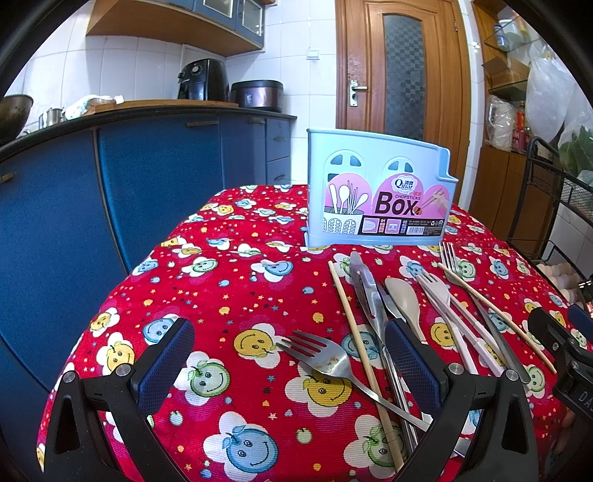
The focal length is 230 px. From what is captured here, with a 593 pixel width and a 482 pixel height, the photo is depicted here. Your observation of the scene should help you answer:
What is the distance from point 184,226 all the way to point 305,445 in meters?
0.332

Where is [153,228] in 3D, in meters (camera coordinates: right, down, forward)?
(-0.367, -0.068, 0.528)

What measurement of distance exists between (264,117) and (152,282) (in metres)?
1.033

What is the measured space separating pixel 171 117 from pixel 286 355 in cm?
63.1

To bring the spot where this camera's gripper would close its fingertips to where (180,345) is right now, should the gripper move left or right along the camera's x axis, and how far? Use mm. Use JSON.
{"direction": "left", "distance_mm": 50}

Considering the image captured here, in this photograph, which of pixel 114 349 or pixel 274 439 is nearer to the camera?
pixel 274 439

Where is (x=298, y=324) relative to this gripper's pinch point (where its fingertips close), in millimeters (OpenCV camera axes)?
(5, 18, 36)

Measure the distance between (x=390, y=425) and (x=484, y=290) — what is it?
0.187 metres

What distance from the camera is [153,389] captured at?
61 mm

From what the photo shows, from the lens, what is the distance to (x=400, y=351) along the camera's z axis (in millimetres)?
86

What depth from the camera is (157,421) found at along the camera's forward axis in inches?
3.50

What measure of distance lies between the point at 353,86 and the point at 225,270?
1.412m

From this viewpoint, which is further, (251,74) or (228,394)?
(251,74)

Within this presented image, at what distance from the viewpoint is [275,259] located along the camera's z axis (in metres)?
0.237

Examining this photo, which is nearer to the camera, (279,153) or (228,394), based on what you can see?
(228,394)

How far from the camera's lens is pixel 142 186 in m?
0.458

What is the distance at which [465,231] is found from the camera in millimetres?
332

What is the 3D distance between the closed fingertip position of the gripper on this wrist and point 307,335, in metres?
0.031

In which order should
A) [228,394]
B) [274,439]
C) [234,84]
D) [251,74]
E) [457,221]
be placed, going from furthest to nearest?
[251,74], [234,84], [457,221], [228,394], [274,439]

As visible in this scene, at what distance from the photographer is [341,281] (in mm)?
205

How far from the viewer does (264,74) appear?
1.179 meters

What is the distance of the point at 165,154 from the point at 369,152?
535 mm

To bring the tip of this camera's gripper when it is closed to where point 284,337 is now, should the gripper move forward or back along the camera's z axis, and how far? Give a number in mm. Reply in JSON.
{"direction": "forward", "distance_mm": 24}

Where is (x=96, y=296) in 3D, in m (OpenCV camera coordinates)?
(-0.450, 0.098, 0.378)

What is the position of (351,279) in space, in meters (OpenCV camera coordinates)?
(0.053, 0.022, 0.198)

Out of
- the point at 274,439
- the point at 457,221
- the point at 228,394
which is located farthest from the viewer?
the point at 457,221

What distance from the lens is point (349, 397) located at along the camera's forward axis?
0.111 metres
